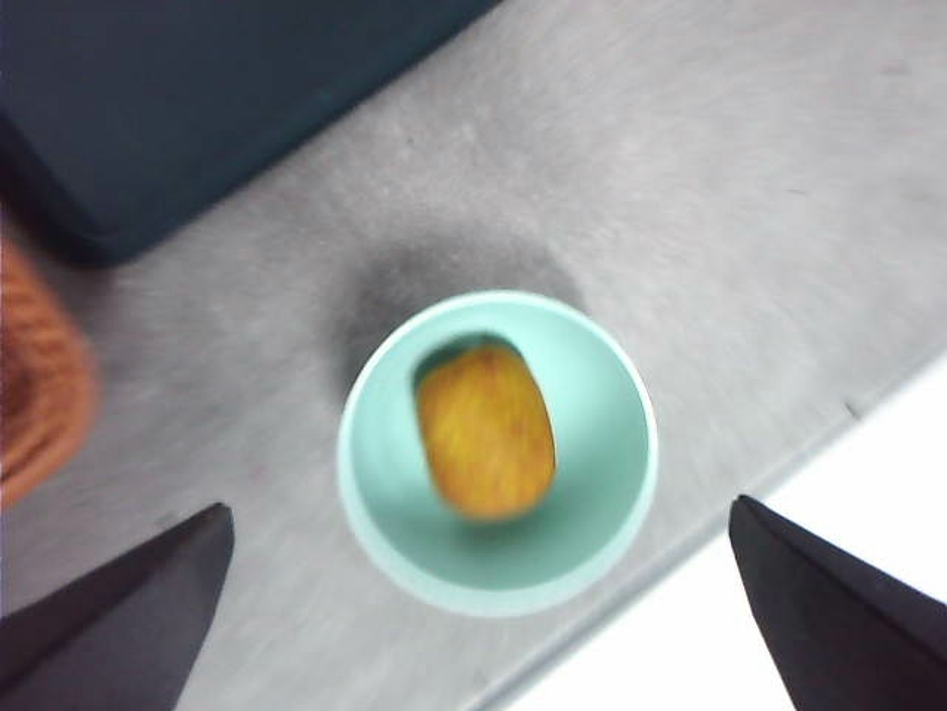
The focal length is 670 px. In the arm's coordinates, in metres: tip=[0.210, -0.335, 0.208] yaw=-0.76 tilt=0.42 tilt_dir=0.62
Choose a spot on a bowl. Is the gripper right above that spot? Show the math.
Bowl: at (597, 517)
Going straight down, the gripper lands at: (456, 449)
Gap right in the picture ≈ 0.059 m
Gap up in the picture ≈ -0.029 m
Picture right, in the arm's axes = (cos(yaw), sin(yaw)) = (cos(-0.76), sin(-0.76)) = (0.725, -0.689)
Picture up, in the arm's axes = (-sin(yaw), cos(yaw)) = (0.689, 0.725)
Move = gap right · picture right + gap up · picture up = 0.059 · (0.725, -0.689) + (-0.029) · (0.689, 0.725) = (0.023, -0.062) m
New position = tip + move = (0.210, -0.335) + (0.023, -0.062) = (0.233, -0.397) m
Distance to move = √(0.023² + (-0.062)²) = 0.066 m
Lined up (within 0.02 m)? 0.066 ≥ 0.02, so no
